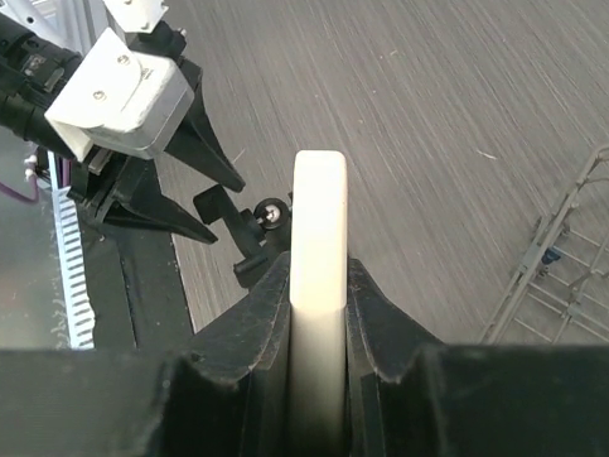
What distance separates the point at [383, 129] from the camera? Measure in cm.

around 58.9 cm

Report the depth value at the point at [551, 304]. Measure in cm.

around 48.8 cm

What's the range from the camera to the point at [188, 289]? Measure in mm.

around 543 mm

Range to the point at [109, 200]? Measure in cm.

around 31.2 cm

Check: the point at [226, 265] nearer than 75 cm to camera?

yes

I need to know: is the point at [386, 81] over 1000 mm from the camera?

no

